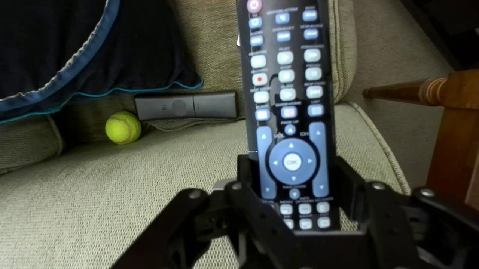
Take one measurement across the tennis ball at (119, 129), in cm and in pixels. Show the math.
Physical size ≈ 6.4 cm
Endpoints: (107, 136), (138, 120)
Size in the image = √((138 − 107)² + (136 − 120)²) = 35 px
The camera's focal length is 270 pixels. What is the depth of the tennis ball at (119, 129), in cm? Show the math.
Distance from the camera = focal length × physical size / size in the image = 270 × 6.4 / 35 = 49.4 cm
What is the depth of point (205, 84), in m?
0.505
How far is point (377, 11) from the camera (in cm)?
83.2
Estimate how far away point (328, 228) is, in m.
0.156
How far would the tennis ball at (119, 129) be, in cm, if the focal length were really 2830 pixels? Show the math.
Distance from the camera = focal length × physical size / size in the image = 2830 × 6.4 / 35 = 517.5 cm
